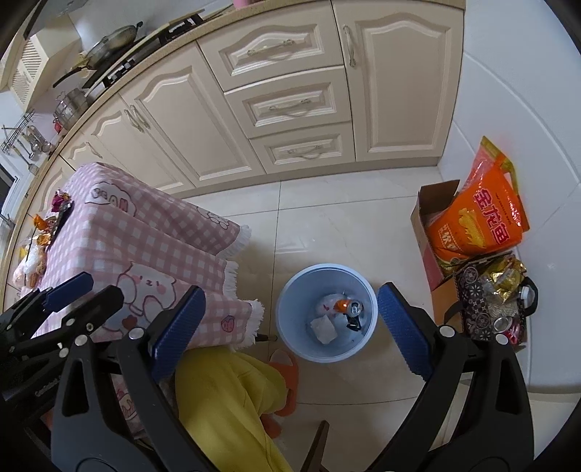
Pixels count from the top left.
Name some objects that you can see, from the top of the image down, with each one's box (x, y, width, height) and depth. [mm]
1. beige kitchen cabinet: [198, 0, 145, 91]; 479 mm
2. beige kitchen cabinet: [120, 42, 145, 145]; 650 mm
3. beige kitchen cabinet: [225, 65, 126, 73]; 655 mm
4. beige kitchen cabinet: [83, 95, 111, 99]; 730 mm
5. beige kitchen cabinet: [251, 122, 104, 52]; 840 mm
6. pink checkered tablecloth: [39, 163, 225, 184]; 266 mm
7. cardboard box: [411, 180, 48, 112]; 686 mm
8. blue plastic bucket: [276, 264, 102, 99]; 613 mm
9. white crumpled tissue: [310, 315, 28, 30]; 663 mm
10. orange slipper: [269, 350, 29, 67]; 618 mm

